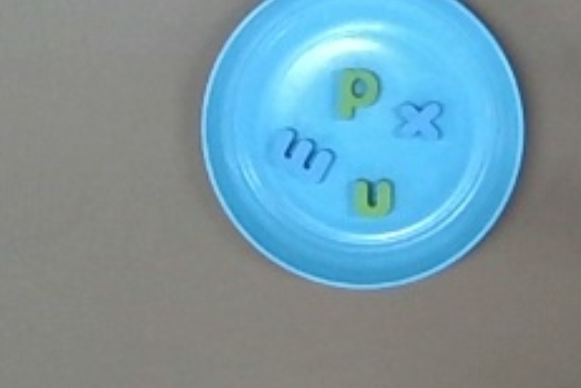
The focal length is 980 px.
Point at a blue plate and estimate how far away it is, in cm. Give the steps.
Pixel: (360, 112)
Endpoints: (202, 129), (521, 129)
Size in the image = 521 - 202 = 319 px
True size ≈ 19.8 cm
Distance = focal length × true size / size in the image = 980 × 19.8 / 319 = 60.8 cm
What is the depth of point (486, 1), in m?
0.617
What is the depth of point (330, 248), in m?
0.626
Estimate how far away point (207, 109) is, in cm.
60.0
